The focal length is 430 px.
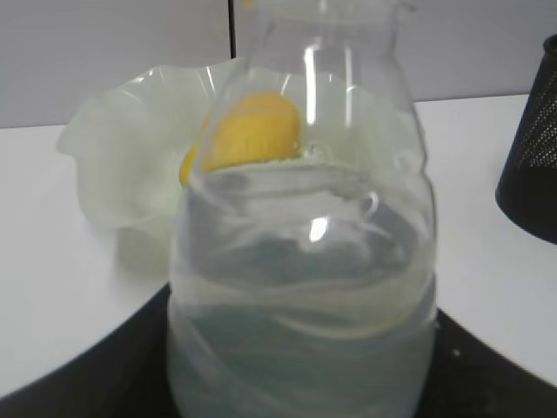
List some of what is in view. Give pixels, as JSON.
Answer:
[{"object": "bottle", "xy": [299, 287]}]

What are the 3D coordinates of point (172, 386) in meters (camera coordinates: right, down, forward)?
(-0.024, 0.044, 0.099)

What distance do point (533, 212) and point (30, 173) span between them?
33.0 centimetres

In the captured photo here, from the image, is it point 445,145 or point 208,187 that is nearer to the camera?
point 208,187

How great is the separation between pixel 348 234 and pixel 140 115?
0.17m

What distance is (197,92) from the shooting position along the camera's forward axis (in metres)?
0.33

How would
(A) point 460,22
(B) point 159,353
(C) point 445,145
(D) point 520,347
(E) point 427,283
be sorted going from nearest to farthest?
(B) point 159,353, (D) point 520,347, (E) point 427,283, (C) point 445,145, (A) point 460,22

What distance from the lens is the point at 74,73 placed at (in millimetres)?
350

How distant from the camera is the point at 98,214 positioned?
7.99 inches

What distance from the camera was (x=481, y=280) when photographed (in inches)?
8.92

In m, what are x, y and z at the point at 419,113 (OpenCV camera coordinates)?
(0.127, -0.073, 0.388)

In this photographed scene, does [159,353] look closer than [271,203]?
Yes

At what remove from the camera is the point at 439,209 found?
27.5 cm

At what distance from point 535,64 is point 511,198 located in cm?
23.0

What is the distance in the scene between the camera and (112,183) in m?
0.24

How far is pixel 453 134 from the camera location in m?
0.36

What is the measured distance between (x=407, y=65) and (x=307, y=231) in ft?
0.78

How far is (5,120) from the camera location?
360 millimetres
